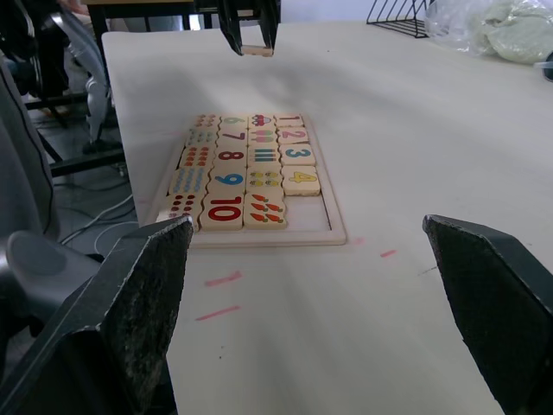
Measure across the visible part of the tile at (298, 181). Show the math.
Real size: about 2.8 cm
Opposite edges: (282, 181), (318, 181)
Apparent size = 318 - 282 = 36 px
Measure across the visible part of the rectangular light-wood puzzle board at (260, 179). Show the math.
Real size: about 13.2 cm
Opposite edges: (162, 181), (328, 178)
Apparent size = sqrt((328 - 162)^2 + (181 - 178)^2) = 166 px
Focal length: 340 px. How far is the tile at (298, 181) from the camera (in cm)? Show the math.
Depth = focal length * real size / apparent size = 340 * 2.8 / 36 = 26.4 cm
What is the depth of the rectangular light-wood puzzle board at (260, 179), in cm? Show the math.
Depth = focal length * real size / apparent size = 340 * 13.2 / 166 = 27.0 cm
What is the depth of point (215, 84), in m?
0.47
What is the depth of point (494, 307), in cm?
7.1
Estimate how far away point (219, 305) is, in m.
0.18
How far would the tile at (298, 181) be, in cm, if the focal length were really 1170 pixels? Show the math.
Depth = focal length * real size / apparent size = 1170 * 2.8 / 36 = 91.0 cm
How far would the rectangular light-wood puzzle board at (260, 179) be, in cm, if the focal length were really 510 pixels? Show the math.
Depth = focal length * real size / apparent size = 510 * 13.2 / 166 = 40.6 cm
